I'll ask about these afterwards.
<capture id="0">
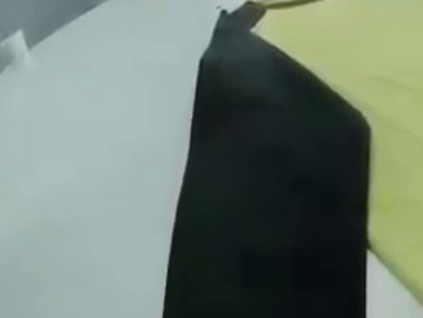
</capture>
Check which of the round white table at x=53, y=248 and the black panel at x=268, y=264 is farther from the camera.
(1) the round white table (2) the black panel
1
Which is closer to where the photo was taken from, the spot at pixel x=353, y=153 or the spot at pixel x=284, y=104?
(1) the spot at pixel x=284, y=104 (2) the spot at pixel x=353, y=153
2
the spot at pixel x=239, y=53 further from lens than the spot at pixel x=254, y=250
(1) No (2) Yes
2
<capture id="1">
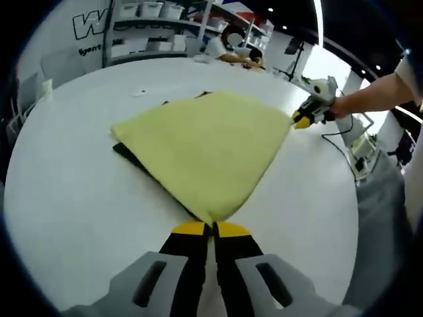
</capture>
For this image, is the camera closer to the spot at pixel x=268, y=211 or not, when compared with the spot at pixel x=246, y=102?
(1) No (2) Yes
2
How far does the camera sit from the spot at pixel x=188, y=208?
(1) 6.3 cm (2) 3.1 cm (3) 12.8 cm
3
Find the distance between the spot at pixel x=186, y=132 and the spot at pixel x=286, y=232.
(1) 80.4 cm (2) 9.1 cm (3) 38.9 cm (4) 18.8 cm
4
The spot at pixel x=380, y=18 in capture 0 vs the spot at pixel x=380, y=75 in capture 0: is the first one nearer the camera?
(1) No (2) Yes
1
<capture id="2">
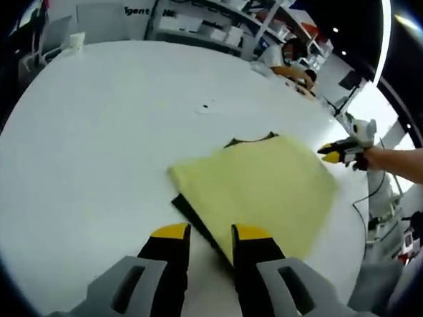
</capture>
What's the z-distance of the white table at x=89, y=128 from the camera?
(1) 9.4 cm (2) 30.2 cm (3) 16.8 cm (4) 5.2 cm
3
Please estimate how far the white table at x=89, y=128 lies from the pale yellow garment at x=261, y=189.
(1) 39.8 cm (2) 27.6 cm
2
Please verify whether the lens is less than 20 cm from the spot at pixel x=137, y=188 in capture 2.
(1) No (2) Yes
2
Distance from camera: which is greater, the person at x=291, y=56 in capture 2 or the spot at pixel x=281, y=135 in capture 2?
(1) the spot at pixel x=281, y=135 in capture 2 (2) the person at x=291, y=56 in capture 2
2
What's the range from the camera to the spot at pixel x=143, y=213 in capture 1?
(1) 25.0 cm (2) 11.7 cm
2
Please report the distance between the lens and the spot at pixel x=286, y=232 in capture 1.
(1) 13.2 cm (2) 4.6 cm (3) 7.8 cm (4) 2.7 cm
1
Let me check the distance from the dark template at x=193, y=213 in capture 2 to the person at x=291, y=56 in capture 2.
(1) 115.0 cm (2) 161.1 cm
2
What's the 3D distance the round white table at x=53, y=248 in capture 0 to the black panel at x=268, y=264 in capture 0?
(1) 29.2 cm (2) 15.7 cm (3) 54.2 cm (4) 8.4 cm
2
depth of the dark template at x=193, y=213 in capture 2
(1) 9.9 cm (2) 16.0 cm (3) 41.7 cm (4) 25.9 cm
2
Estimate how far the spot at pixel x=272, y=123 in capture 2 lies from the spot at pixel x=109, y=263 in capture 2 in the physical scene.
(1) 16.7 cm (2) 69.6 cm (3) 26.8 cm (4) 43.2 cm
4
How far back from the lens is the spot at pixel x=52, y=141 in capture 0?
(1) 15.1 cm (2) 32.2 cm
2
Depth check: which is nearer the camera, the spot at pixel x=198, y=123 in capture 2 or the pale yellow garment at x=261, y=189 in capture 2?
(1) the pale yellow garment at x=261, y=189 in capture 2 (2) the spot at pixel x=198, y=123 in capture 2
1
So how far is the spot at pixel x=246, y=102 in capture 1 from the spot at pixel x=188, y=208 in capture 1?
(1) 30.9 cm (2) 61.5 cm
1
